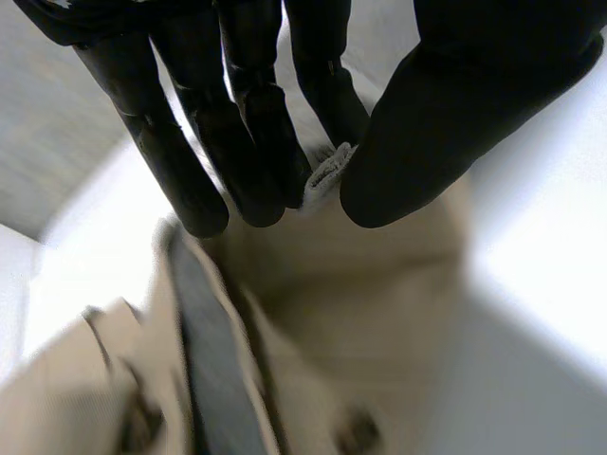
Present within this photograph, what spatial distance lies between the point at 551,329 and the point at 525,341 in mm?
17

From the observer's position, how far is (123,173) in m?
0.579

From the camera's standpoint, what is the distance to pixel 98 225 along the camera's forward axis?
52.5 centimetres

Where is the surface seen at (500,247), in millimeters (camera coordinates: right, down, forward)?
(138, 12, 262)

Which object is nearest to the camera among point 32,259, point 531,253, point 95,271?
point 531,253

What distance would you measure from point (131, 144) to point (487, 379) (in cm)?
64.0

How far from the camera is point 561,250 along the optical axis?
24.3 centimetres

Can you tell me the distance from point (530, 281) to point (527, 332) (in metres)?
0.034

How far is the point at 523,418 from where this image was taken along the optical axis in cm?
21.4

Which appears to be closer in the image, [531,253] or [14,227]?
[531,253]

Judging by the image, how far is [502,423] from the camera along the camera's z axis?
0.217 meters

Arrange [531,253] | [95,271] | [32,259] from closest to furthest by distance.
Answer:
1. [531,253]
2. [95,271]
3. [32,259]

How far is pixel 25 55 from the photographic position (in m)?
0.563

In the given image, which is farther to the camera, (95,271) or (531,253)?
(95,271)

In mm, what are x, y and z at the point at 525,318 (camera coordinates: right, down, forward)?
(142, 56, 236)

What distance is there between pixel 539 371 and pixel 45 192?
2.459 ft

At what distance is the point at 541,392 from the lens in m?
0.215

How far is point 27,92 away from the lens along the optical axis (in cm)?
58.2

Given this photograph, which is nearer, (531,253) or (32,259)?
(531,253)

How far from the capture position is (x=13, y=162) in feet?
2.001

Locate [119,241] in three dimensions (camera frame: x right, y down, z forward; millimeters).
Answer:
(-229, 13, 458)

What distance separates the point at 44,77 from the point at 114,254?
13.97 inches

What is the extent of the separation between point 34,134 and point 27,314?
0.309 metres
